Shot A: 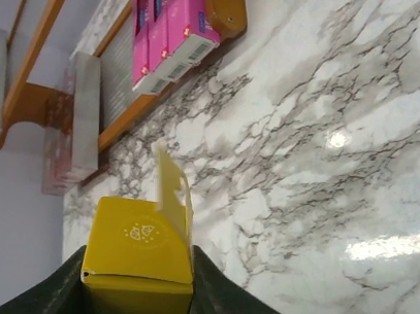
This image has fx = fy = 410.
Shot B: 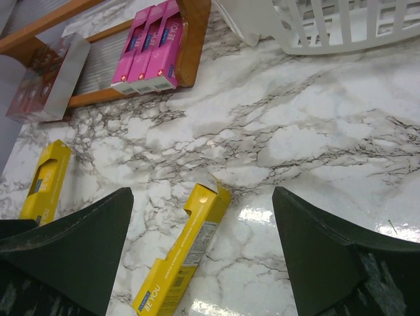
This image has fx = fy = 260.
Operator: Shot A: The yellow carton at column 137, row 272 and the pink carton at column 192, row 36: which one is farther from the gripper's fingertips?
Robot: the pink carton
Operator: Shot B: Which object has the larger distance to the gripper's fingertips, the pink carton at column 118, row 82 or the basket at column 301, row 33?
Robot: the pink carton
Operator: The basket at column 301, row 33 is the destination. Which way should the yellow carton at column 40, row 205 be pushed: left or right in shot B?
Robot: right
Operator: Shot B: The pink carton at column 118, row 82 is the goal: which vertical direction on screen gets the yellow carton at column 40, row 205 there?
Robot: up
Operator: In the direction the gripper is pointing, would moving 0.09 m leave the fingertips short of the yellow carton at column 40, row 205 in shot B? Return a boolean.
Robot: true
